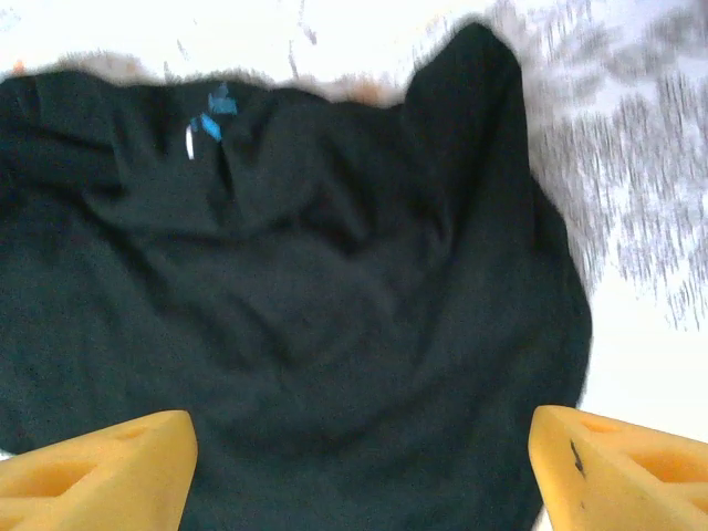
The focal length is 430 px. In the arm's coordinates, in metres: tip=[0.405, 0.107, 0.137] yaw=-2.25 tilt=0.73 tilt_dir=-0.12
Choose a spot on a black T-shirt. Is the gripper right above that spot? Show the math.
Black T-shirt: pixel (340, 281)
Spot straight below the gripper: (471, 376)
Gap right in the image ~ -0.063 m
Gap up in the image ~ 0.048 m
Image right, in the arm's axes = (cos(yaw), sin(yaw)) = (cos(-2.25), sin(-2.25)) = (-0.628, -0.778)
Image up, in the arm's axes = (-sin(yaw), cos(yaw)) = (0.778, -0.628)
Move = gap right * image right + gap up * image up = -0.063 * (-0.628, -0.778) + 0.048 * (0.778, -0.628) = (0.077, 0.019) m
Target = tip + move = (0.405, 0.107) + (0.077, 0.019) = (0.482, 0.126) m
Length of the move = sqrt(0.077**2 + 0.019**2) = 0.079 m
Lined up (within 0.02 m)? 0.079 >= 0.02, so no
